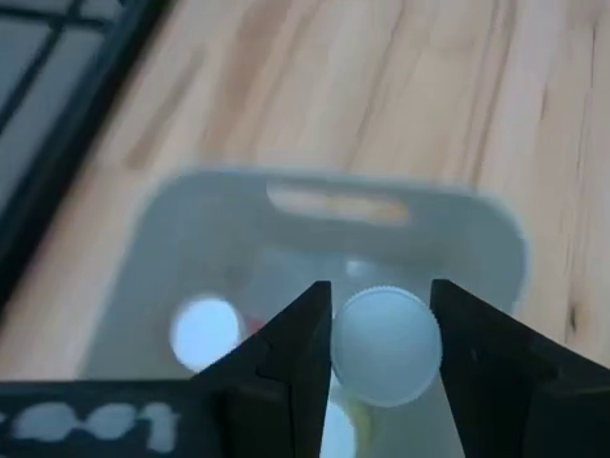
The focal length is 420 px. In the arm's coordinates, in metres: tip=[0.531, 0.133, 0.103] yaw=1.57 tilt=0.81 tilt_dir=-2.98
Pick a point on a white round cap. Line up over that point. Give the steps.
White round cap: at (385, 347)
Where the gripper would land: (387, 301)
Offset right in the image ~ 0.000 m
Offset up in the image ~ -0.014 m
Image right, in the arm's axes = (cos(yaw), sin(yaw)) = (cos(1.57), sin(1.57)) = (0.001, 1.000)
Image up, in the arm's axes = (-sin(yaw), cos(yaw)) = (-1.000, 0.001)
Move = offset right * image right + offset up * image up = 0.000 * (0.001, 1.000) + (-0.014) * (-1.000, 0.001) = (0.014, 0.000) m
Goal = tip + move = (0.531, 0.133) + (0.014, 0.000) = (0.545, 0.133) m
Distance to move = sqrt(0.014**2 + 0.000**2) = 0.014 m
Lined up before moving (within 0.02 m)? 0.014 < 0.02, so yes
